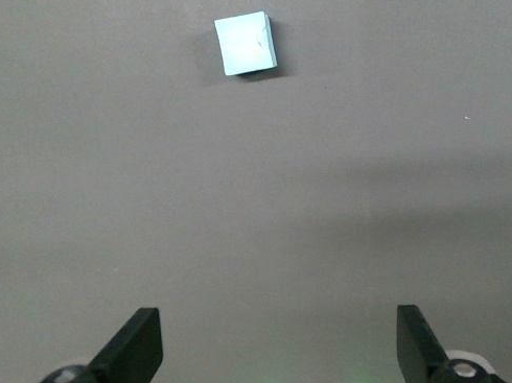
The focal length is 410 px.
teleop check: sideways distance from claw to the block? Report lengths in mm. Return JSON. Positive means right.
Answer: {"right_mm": -60}
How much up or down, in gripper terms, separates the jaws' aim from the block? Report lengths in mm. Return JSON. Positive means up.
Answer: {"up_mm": 197}
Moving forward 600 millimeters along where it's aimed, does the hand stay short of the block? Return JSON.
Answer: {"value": false}
